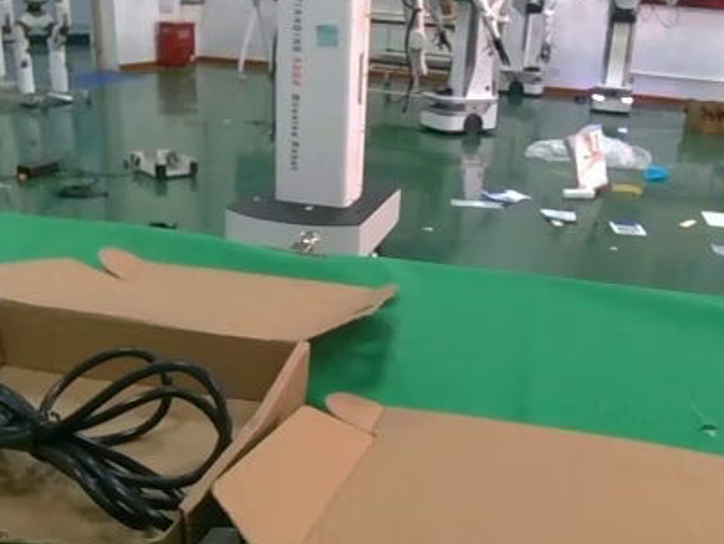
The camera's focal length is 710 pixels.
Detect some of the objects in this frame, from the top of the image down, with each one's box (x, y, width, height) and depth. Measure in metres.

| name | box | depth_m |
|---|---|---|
| red box | [157, 22, 38, 45] | 6.673 |
| clear plastic bag | [525, 137, 127, 33] | 4.854 |

